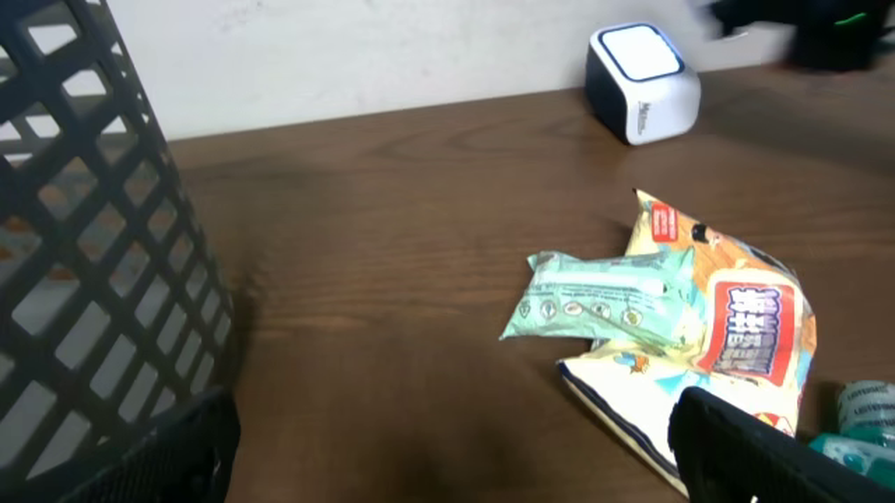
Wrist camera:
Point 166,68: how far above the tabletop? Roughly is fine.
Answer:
Measured up from the tabletop, point 166,68 is at 0.09 metres.
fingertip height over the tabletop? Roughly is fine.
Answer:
The tool tip's height over the tabletop is 0.19 metres.
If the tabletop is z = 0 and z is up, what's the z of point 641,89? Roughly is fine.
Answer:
Relative to the tabletop, the height of point 641,89 is 0.06 metres.
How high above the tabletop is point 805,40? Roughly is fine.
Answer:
Measured up from the tabletop, point 805,40 is at 0.12 metres.
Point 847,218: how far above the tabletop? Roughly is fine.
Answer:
Measured up from the tabletop, point 847,218 is at 0.00 metres.
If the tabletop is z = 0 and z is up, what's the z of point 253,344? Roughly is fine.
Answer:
Relative to the tabletop, the height of point 253,344 is 0.00 metres.
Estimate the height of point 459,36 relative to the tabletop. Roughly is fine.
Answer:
Relative to the tabletop, the height of point 459,36 is 0.08 metres.
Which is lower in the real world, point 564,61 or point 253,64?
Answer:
The one that's lower is point 564,61.
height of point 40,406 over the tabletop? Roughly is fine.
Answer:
Relative to the tabletop, the height of point 40,406 is 0.14 metres.
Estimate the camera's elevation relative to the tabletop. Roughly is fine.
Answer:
The camera is 0.28 metres above the tabletop.
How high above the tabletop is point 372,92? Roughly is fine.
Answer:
Measured up from the tabletop, point 372,92 is at 0.03 metres.
